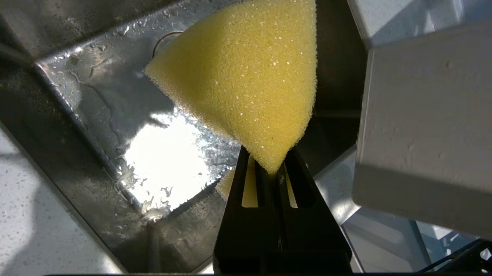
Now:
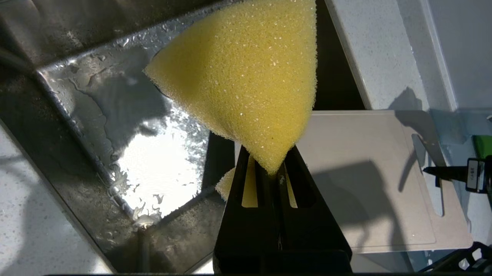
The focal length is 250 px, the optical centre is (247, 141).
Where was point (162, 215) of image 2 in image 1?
[171, 208]
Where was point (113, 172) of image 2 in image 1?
[119, 166]
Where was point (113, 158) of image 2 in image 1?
[118, 151]
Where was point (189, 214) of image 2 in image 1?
[198, 207]
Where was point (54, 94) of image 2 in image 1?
[55, 87]
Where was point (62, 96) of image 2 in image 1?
[63, 90]
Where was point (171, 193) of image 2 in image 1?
[180, 185]
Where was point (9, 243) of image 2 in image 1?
[14, 244]
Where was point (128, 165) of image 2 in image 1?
[134, 158]
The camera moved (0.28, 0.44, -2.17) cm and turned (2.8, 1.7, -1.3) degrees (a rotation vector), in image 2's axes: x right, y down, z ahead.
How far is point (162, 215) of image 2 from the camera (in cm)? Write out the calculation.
In image 1: (171, 208)
Lens distortion: small
Corrected for the turn = (171, 208) rotated by (-2.8, -1.7, 1.3) degrees = (160, 220)
Disparity in y = 220 − 215 = 5 px, too small to triangulate
Depth ≈ 53.6 cm
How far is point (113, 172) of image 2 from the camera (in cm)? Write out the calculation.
In image 1: (119, 166)
Lens distortion: small
Corrected for the turn = (119, 166) rotated by (-2.8, -1.7, 1.3) degrees = (108, 176)
Disparity in x = 108 − 113 = -5 px, too small to triangulate
Depth ≈ 51.1 cm
